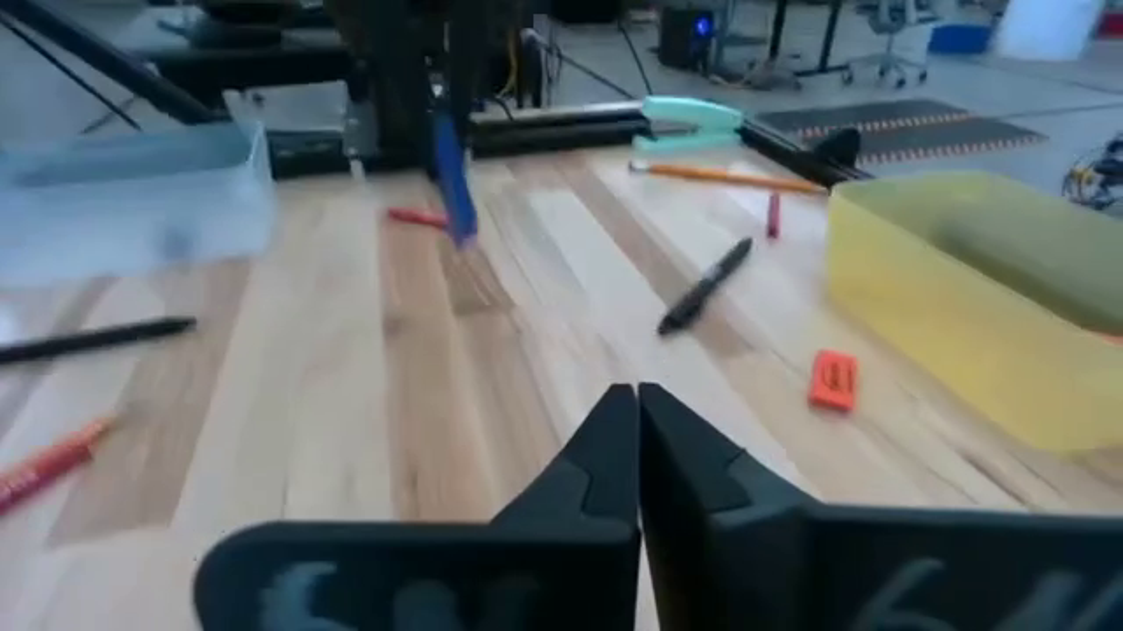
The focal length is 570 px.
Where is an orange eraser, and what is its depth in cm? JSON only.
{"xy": [832, 393], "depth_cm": 29.2}
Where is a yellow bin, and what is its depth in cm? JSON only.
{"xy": [1004, 239], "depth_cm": 37.6}
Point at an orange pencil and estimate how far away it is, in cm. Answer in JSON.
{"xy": [664, 169], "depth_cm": 56.4}
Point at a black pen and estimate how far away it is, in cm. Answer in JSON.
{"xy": [688, 307], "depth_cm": 35.7}
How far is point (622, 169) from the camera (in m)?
0.573
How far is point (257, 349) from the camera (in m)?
0.330
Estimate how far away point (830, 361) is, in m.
0.313
